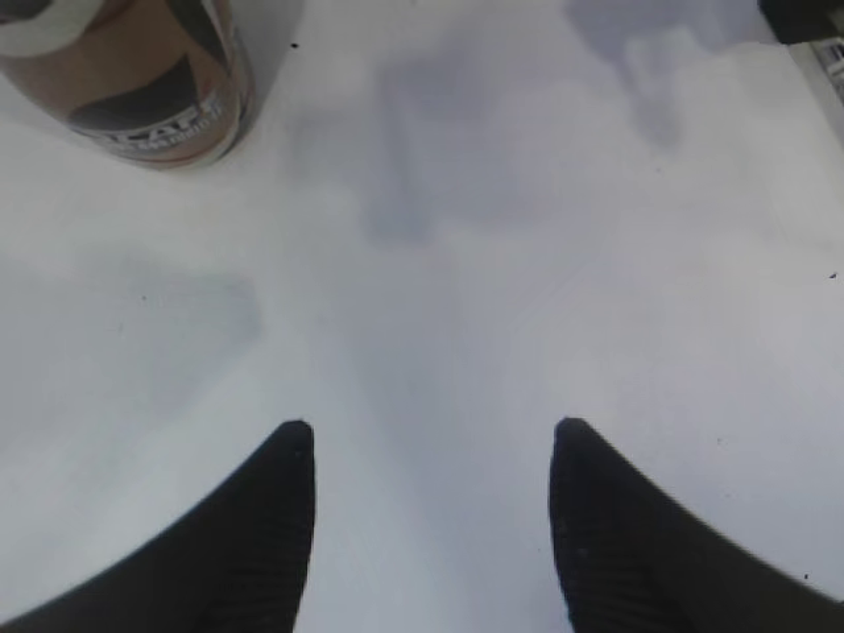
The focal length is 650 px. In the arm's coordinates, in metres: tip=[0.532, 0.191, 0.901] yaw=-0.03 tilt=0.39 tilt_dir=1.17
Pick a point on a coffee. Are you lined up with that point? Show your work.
Coffee: pixel (133, 79)
Where the gripper would land: (380, 377)
Offset right in the image ≈ -0.062 m
Offset up in the image ≈ 0.078 m
Image right, in the arm's axes = (cos(yaw), sin(yaw)) = (cos(-0.03), sin(-0.03)) = (1.000, -0.030)
Image up, in the arm's axes = (-sin(yaw), cos(yaw)) = (0.030, 1.000)
Move = offset right × image right + offset up × image up = -0.062 × (1.000, -0.030) + 0.078 × (0.030, 1.000) = (-0.060, 0.080) m
Target = tip + move = (0.532, 0.191) + (-0.060, 0.080) = (0.472, 0.271) m
Length of the move = √((-0.060)² + 0.080²) = 0.100 m
Lined up (within 0.02 m)? 0.100 ≥ 0.02, so no
